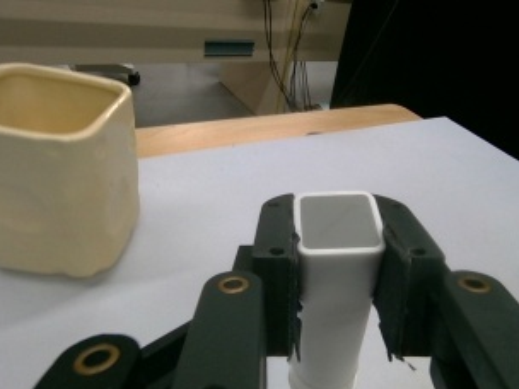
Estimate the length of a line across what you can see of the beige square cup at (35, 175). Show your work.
Physical span ≈ 13.0 cm
Opposite edges: (35, 65), (35, 272)
Apparent span = 272 - 65 = 207 px
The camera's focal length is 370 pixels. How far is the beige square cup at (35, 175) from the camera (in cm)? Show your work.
Depth = focal length * physical span / apparent span = 370 * 13.0 / 207 = 23.2 cm
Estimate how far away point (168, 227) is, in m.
0.297
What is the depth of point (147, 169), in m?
0.352
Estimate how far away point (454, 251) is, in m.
0.347
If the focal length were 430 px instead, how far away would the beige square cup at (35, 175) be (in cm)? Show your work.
Depth = focal length * physical span / apparent span = 430 * 13.0 / 207 = 27.0 cm
